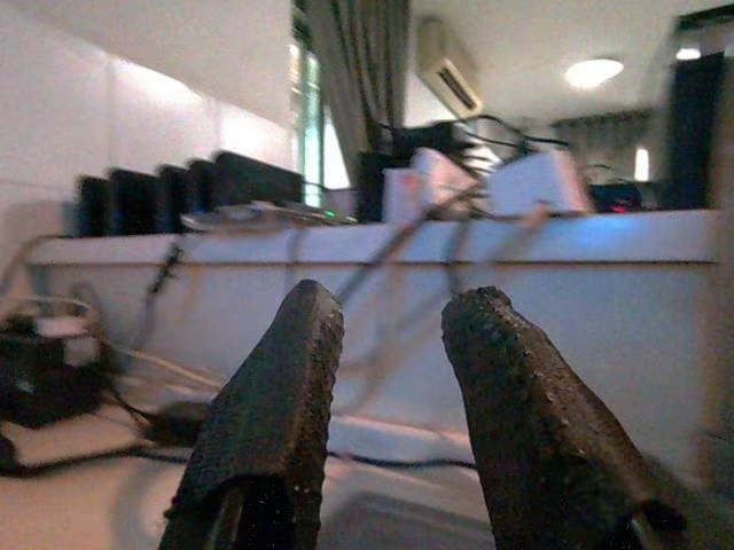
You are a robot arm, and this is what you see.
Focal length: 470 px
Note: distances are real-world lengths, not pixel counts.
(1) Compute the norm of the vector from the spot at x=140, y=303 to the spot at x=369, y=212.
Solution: The Euclidean distance from the spot at x=140, y=303 to the spot at x=369, y=212 measures 34.0 centimetres.
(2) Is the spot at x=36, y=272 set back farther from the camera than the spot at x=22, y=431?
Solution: yes
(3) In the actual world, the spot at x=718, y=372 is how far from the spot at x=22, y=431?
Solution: A straight line from the spot at x=718, y=372 to the spot at x=22, y=431 would be 67.8 centimetres long.
